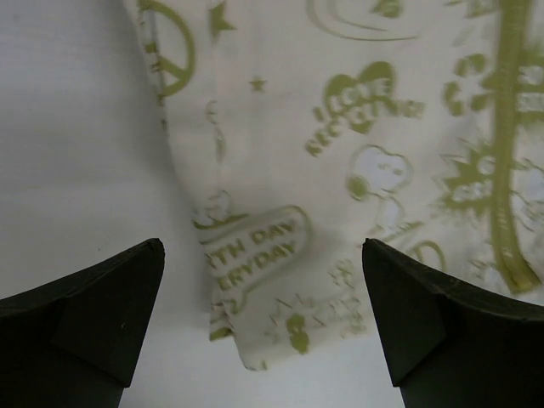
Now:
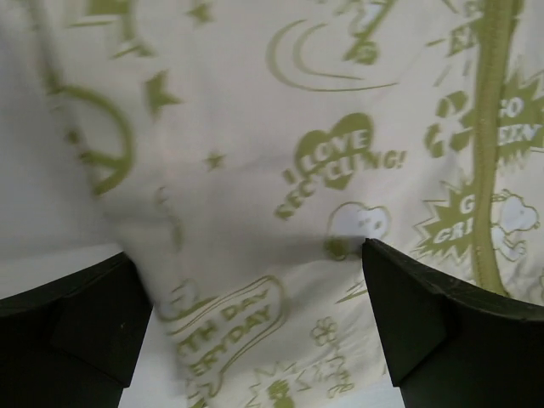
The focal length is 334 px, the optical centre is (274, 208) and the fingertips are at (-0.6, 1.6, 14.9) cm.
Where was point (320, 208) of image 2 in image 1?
[344, 149]
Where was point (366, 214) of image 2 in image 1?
[387, 159]
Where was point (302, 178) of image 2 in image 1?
[330, 117]
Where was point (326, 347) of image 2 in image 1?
[343, 287]
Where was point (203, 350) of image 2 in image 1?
[230, 266]
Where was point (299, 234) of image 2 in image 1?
[325, 170]
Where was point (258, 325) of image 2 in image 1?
[283, 257]
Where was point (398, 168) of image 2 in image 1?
[417, 119]
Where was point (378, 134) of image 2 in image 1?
[399, 84]
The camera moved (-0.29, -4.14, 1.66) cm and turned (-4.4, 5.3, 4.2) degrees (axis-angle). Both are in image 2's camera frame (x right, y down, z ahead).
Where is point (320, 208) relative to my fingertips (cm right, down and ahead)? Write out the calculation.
Match in image 1: (344, 149)
Lens distortion: small
Without the rotation = (344, 149) rotated by (4.4, -5.3, -4.2) degrees = (308, 119)
Parallax in y = 119 − 208 = -89 px
Pixels from centre = 119 − 208 = -89 px
Depth = (focal length × move down − pixels from centre × move ahead) ÷ parallax = (334 × (-4.14) − (-89) × 1.66) ÷ (-89) = (-1382.76 − (-147.74)) ÷ (-89) = -1235.02 ÷ (-89) = 13.9 cm
Right of the camera = (x − centre x) × depth ÷ focal length = (320 − 274) × 13.9 ÷ 334 = 1.9 cm
Down from the camera = (y − centre y) × depth ÷ focal length = (208 − 208) × 13.9 ÷ 334 = 0.0 cm
From the fingertips = (right, down, depth) − fingertips = (1.9, 0.0, 13.9) − (-0.6, 1.6, 14.9) = (2.5, -1.6, -1.0) cm
Would closing now pinch that exact spot? no
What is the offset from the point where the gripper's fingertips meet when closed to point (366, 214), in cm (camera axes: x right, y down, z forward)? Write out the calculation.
Match in image 1: (387, 159)
Lens distortion: small
Without the rotation = (387, 159) rotated by (4.4, -5.3, -4.2) degrees = (350, 127)
Parallax in y = 127 − 214 = -87 px
Pixels from centre = 127 − 208 = -81 px
Depth = (focal length × move down − pixels from centre × move ahead) ÷ parallax = (334 × (-4.14) − (-81) × 1.66) ÷ (-87) = (-1382.76 − (-134.46)) ÷ (-87) = -1248.3 ÷ (-87) = 14.3 cm
Right of the camera = (x − centre x) × depth ÷ focal length = (366 − 274) × 14.3 ÷ 334 = 3.9 cm
Down from the camera = (y − centre y) × depth ÷ focal length = (214 − 208) × 14.3 ÷ 334 = 0.3 cm
From the fingertips = (right, down, depth) − fingertips = (3.9, 0.3, 14.3) − (-0.6, 1.6, 14.9) = (4.5, -1.3, -0.6) cm
Would closing now pinch that exact spot? maybe
